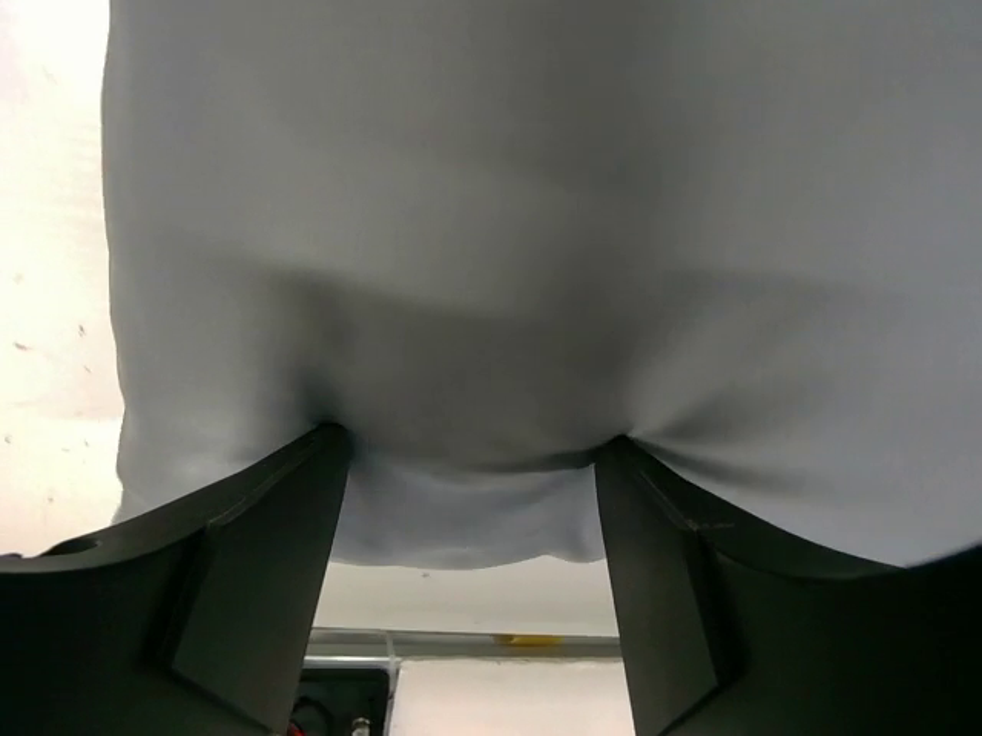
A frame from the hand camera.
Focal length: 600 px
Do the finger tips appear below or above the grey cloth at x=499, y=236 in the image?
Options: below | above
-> below
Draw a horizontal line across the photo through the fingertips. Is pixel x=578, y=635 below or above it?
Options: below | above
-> below
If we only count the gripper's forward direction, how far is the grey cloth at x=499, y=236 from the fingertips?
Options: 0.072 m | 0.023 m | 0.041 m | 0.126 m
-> 0.023 m
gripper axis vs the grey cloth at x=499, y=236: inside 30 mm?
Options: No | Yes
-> No
